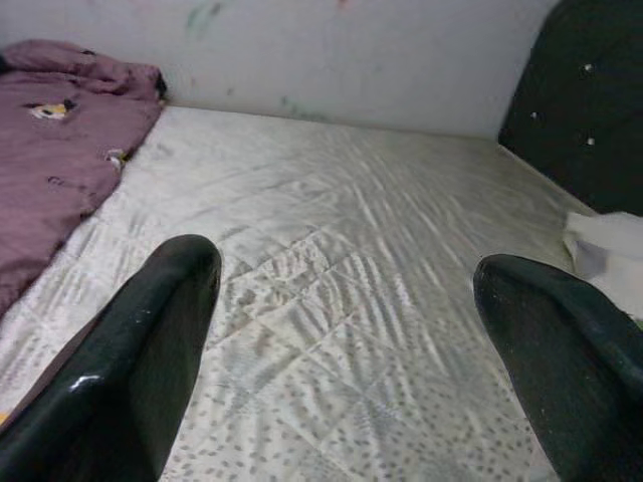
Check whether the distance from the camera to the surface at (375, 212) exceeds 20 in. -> yes
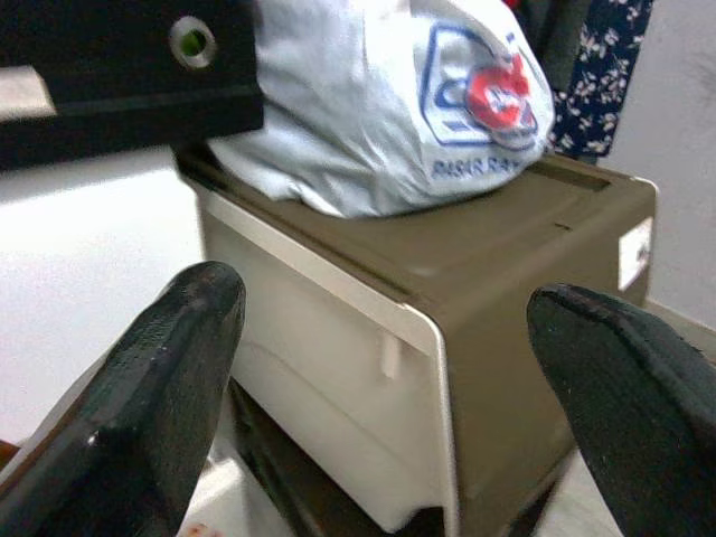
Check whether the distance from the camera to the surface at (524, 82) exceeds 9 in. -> yes
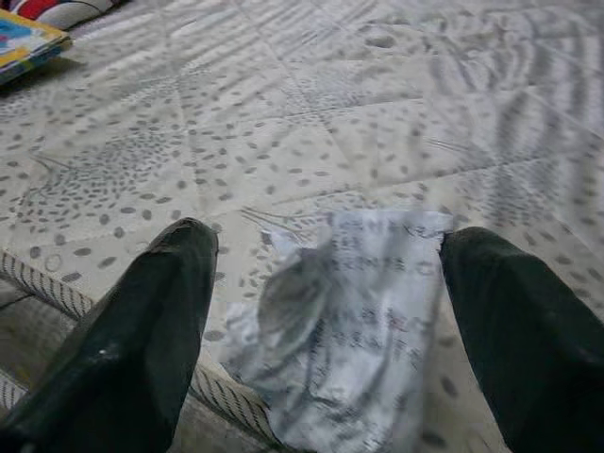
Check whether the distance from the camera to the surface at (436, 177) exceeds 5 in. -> yes
